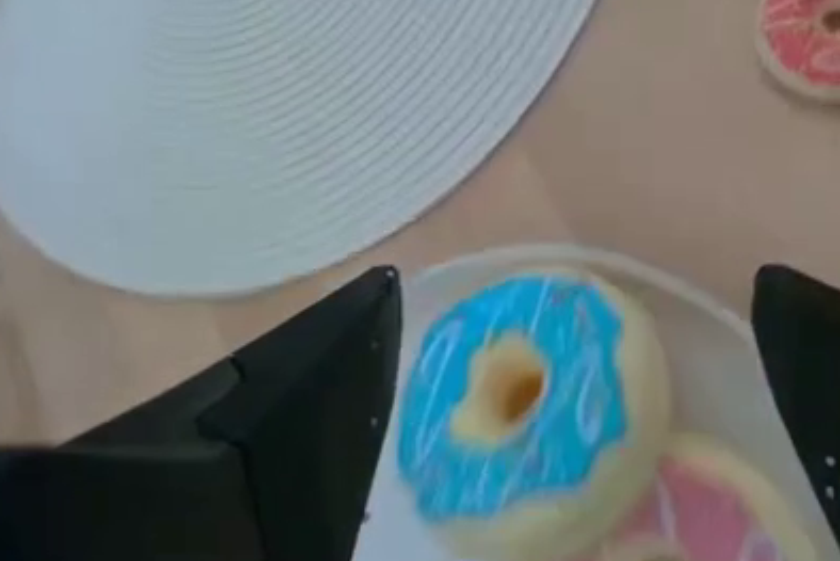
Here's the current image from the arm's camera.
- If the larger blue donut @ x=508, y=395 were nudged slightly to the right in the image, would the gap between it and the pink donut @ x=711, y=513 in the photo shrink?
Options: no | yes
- yes
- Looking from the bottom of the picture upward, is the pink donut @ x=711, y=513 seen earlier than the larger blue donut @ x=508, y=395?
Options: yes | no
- yes
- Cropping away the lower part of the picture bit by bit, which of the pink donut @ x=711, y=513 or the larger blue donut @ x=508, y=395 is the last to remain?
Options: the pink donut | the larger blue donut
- the larger blue donut
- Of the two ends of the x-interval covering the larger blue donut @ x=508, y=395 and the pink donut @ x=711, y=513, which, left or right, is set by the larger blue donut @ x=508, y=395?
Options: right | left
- left
